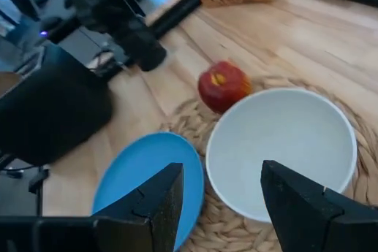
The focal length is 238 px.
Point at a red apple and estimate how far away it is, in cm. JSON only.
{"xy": [223, 85], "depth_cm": 32.1}
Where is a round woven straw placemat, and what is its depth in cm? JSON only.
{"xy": [369, 183], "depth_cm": 25.4}
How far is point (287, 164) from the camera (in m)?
0.28
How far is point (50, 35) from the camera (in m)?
0.99
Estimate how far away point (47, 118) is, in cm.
48.0
